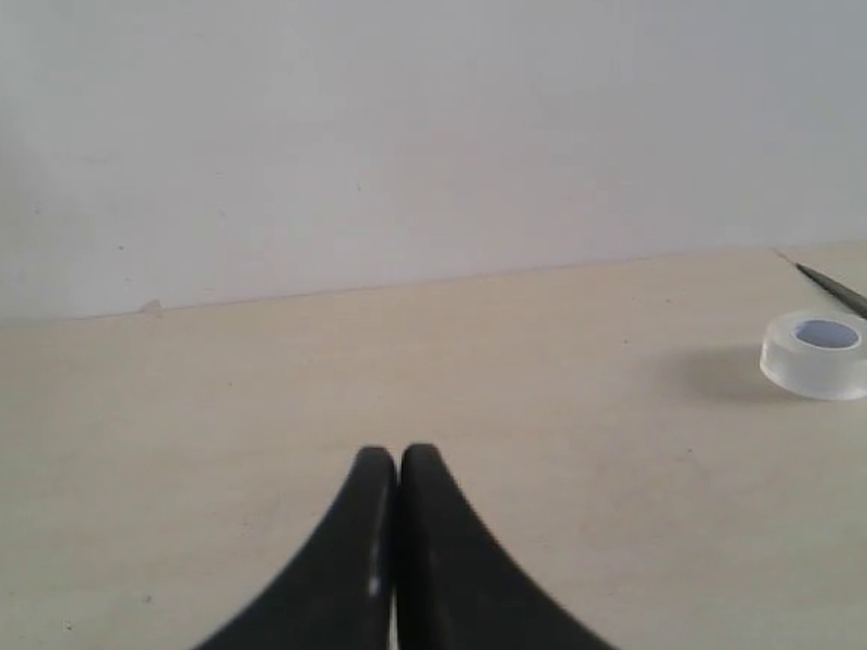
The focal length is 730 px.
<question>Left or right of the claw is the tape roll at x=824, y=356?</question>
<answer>right</answer>
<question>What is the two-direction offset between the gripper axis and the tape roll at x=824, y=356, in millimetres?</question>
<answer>right by 263 millimetres / down by 119 millimetres</answer>
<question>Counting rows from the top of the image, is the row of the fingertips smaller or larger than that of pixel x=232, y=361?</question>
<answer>larger</answer>
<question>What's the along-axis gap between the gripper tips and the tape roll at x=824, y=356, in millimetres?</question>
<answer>roughly 311 millimetres</answer>
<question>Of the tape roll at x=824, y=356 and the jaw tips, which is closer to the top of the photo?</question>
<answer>the tape roll at x=824, y=356</answer>
